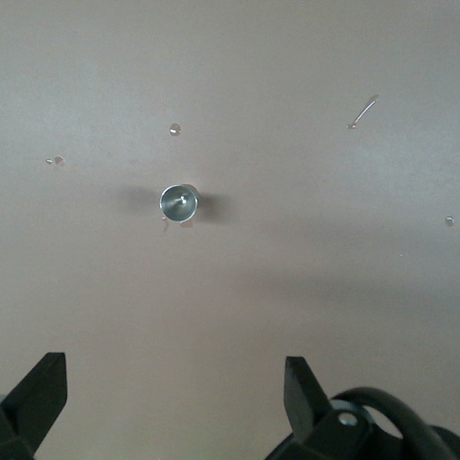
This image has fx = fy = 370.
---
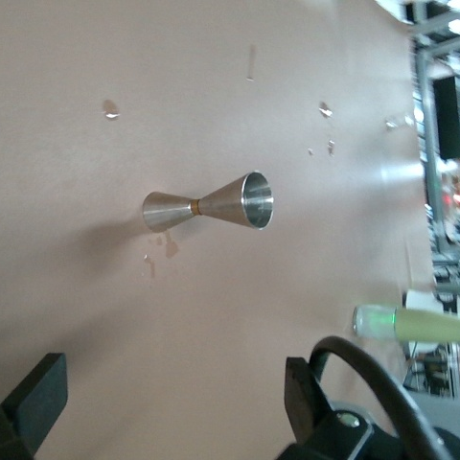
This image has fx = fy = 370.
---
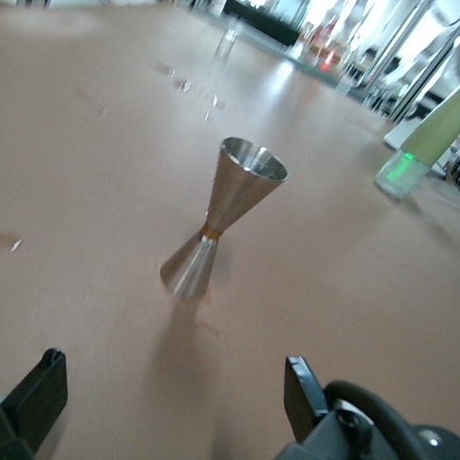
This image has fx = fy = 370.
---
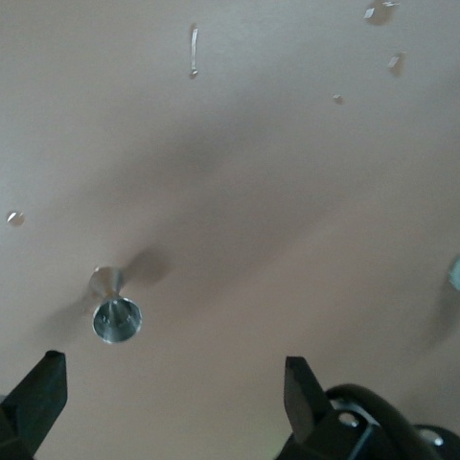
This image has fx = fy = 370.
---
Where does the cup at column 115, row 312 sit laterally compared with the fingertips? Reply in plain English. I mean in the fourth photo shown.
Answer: The arm's lateral step to align the jaws with the cup at column 115, row 312 is 2.9 in left.
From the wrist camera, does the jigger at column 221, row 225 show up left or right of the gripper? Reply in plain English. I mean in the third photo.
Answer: Compared with the jaws, the jigger at column 221, row 225 is off to the right.
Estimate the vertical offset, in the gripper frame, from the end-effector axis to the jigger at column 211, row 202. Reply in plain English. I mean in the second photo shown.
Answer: In the gripper frame, the vertical correction needed to align with the jigger at column 211, row 202 is 3.0 in up.
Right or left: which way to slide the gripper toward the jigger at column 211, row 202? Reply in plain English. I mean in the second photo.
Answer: With the gripper as reference, the jigger at column 211, row 202 sits to the right.
